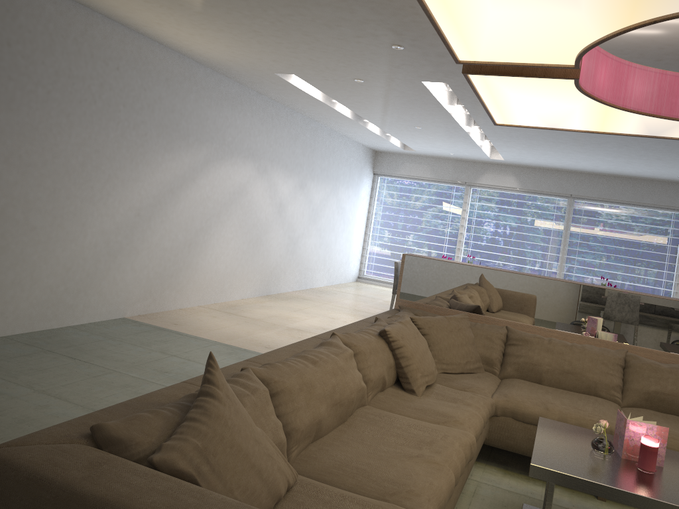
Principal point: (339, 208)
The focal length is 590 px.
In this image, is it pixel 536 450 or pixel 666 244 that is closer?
pixel 536 450

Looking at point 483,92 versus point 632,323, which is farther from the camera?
point 632,323

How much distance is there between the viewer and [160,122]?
214 inches

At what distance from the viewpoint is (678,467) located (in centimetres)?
237

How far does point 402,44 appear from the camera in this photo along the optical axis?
4.24 metres

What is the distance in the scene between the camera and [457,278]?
4042 millimetres

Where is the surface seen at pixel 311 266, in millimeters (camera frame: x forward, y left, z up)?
(9078, 436, -904)

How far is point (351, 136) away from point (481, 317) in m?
6.03

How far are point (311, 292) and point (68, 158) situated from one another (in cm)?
481

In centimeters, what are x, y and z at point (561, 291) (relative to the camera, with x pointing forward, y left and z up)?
(380, -144, -54)

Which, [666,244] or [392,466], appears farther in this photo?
[666,244]

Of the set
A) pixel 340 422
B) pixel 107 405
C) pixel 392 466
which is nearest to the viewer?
pixel 392 466

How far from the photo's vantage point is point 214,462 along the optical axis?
137 cm

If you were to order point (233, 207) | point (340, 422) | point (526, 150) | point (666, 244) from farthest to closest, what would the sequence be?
point (666, 244)
point (526, 150)
point (233, 207)
point (340, 422)

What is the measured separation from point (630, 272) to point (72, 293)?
333 inches

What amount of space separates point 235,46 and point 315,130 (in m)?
3.62

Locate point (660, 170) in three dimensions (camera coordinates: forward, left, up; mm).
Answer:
(8318, -4558, 536)

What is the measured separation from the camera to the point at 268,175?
7437mm

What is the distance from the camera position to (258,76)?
19.9 ft

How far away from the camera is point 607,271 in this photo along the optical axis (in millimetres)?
9623

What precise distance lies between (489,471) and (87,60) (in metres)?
4.02

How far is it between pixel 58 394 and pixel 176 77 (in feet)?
10.6

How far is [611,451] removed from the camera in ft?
7.78
